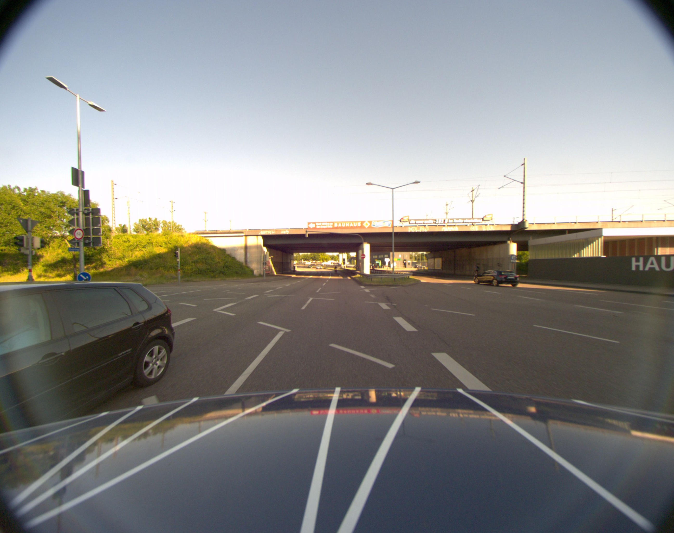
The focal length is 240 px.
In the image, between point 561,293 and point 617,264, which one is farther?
point 617,264

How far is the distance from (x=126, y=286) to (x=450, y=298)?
2551 cm

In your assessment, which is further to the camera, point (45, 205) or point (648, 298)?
point (45, 205)

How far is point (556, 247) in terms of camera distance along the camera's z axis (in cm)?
2589

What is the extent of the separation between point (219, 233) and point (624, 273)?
4505 cm

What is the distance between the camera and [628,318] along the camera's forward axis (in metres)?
7.93

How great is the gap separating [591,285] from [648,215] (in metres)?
19.6

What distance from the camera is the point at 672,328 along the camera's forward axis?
6.54 meters

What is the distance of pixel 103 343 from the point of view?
2520mm

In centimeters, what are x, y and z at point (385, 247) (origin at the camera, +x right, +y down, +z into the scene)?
(897, -415, 4508)

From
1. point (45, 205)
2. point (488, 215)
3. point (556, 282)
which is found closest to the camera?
point (45, 205)

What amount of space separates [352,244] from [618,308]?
103 ft

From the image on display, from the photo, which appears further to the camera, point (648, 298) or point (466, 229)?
point (466, 229)

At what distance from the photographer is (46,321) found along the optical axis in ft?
7.17

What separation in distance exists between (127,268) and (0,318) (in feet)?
113

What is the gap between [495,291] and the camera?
16.8 metres

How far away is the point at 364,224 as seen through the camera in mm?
33281

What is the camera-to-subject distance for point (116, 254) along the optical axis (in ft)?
98.9

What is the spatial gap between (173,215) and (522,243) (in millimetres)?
64049

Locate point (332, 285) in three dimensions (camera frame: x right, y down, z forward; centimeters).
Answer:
(-56, 145, 2159)

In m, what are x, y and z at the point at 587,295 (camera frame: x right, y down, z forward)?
(15.65, 1.65, 14.87)

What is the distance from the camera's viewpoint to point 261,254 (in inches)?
1394

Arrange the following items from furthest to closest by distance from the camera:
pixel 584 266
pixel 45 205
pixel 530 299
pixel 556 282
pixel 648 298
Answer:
1. pixel 556 282
2. pixel 584 266
3. pixel 45 205
4. pixel 648 298
5. pixel 530 299
